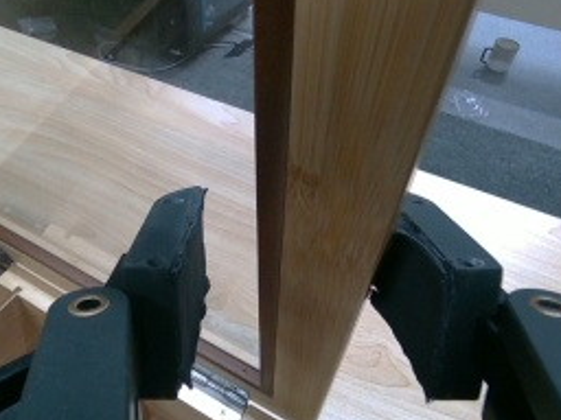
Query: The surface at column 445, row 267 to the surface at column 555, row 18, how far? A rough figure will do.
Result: About 1.5 m
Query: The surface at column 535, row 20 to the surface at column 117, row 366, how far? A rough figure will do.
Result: About 1.5 m
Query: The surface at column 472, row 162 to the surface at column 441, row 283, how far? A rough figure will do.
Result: About 1.5 m
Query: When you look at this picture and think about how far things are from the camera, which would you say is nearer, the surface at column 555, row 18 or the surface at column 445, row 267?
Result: The surface at column 445, row 267
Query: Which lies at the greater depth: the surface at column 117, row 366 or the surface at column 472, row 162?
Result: The surface at column 472, row 162
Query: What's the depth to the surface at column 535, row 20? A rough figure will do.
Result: About 1.3 m
